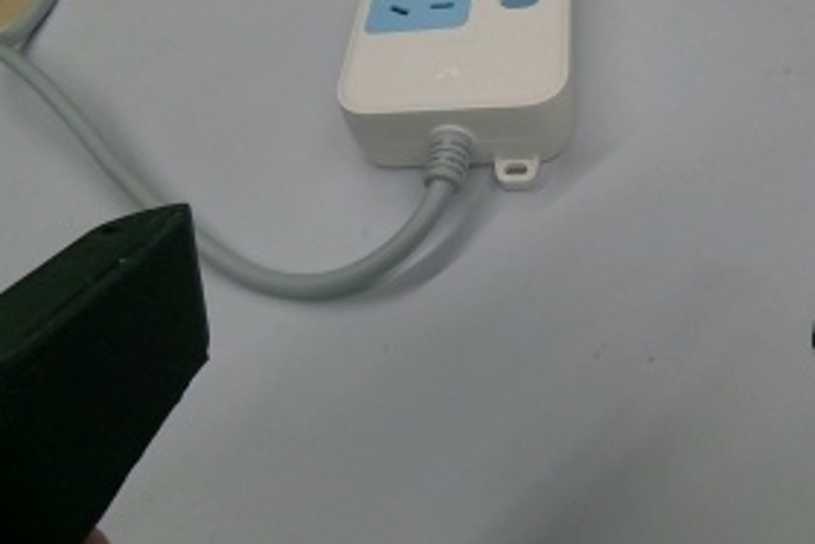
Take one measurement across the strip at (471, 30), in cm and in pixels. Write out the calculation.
True span ≈ 7.0 cm
Edge pixels: (353, 30), (571, 30)
Span in pixels = 571 - 353 = 218 px
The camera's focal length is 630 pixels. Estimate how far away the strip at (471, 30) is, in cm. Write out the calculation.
Depth = focal length · true span / span in pixels = 630 · 7.0 / 218 = 20.2 cm
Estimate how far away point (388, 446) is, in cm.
16.1
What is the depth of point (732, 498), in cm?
14.0
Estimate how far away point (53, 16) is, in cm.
29.8
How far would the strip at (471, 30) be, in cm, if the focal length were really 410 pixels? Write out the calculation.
Depth = focal length · true span / span in pixels = 410 · 7.0 / 218 = 13.2 cm
